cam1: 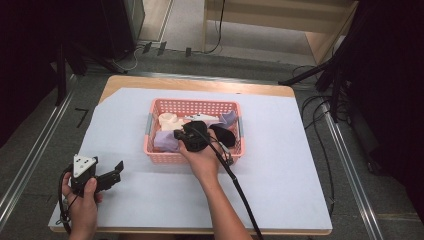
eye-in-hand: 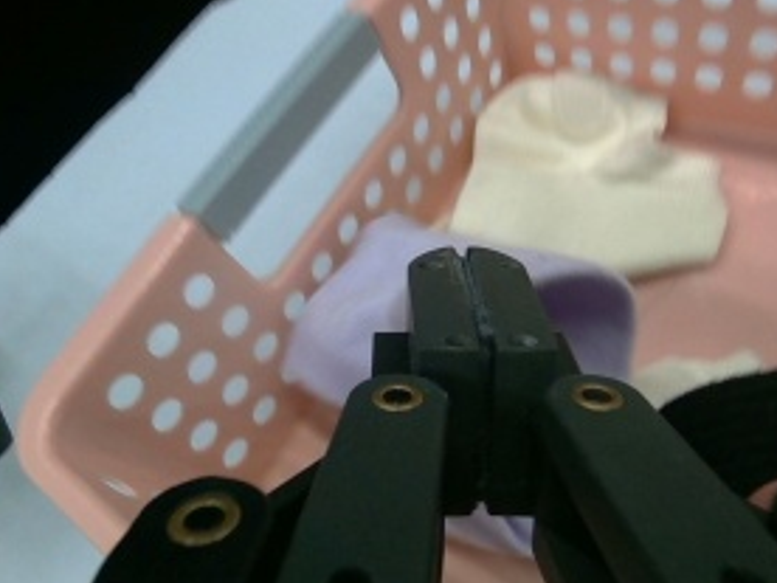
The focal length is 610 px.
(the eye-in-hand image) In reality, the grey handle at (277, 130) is 0.6 inches wide.
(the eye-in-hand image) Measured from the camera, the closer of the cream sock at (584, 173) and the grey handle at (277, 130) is the grey handle.
